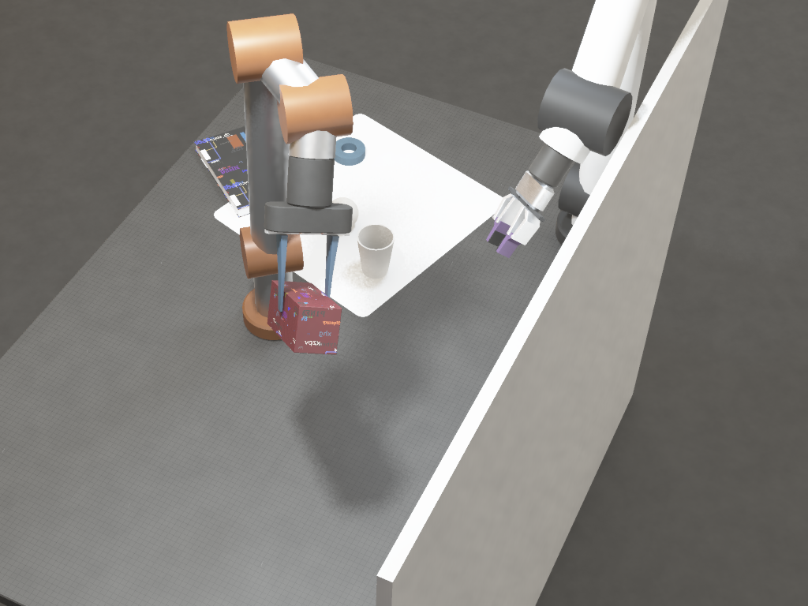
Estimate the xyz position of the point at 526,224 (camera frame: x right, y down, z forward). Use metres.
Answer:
(0.192, -0.123, 2.147)

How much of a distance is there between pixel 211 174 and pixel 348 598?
3.369ft

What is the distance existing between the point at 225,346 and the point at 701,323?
1.52 metres

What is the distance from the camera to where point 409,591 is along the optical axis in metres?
1.67

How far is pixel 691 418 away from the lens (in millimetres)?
3346

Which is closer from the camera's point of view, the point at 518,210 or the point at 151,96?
the point at 518,210

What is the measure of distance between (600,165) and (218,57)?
79.27 inches

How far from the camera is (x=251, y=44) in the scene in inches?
78.22

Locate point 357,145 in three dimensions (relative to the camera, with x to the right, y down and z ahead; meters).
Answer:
(-0.096, -0.329, 2.862)

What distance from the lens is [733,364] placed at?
346.9 centimetres

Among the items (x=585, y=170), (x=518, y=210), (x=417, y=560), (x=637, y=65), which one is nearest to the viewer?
(x=417, y=560)

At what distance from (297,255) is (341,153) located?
1.672 feet

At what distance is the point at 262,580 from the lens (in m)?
2.18

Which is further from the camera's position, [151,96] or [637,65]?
[151,96]

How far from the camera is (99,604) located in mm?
2138

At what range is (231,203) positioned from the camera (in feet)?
9.03

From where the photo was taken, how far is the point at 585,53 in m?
2.14
